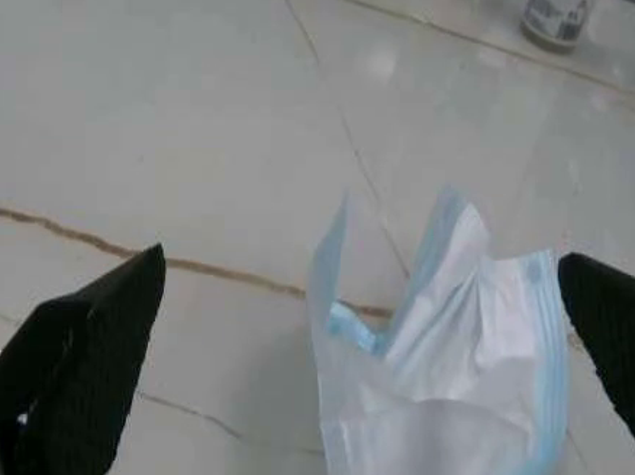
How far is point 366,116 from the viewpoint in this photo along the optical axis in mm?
333

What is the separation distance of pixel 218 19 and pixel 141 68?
8.2cm

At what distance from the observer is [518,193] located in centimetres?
31.0

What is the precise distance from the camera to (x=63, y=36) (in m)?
0.327

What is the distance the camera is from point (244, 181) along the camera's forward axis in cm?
27.2

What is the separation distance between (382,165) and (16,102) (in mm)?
225

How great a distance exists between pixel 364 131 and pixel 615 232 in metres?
0.170

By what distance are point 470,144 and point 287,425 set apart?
215mm

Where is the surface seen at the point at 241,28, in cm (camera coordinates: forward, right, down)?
(37.4, -6.0, -12.4)

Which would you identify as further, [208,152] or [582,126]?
[582,126]

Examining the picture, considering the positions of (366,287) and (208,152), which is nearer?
(366,287)

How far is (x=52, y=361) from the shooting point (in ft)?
0.243

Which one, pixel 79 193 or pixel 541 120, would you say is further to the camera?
pixel 541 120

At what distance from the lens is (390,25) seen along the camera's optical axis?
1.388ft

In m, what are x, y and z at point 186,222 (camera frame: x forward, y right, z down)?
(0.247, -0.069, -0.006)

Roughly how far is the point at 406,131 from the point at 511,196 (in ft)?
0.252

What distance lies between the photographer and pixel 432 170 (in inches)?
12.19

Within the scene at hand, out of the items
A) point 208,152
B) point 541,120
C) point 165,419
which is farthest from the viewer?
point 541,120

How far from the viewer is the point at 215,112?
0.306 meters

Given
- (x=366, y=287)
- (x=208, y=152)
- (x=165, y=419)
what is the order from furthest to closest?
(x=208, y=152)
(x=366, y=287)
(x=165, y=419)

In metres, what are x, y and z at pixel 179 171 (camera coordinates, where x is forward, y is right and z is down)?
(0.268, -0.079, -0.028)

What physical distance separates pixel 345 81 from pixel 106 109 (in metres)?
0.167

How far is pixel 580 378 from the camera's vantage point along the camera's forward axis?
228 mm
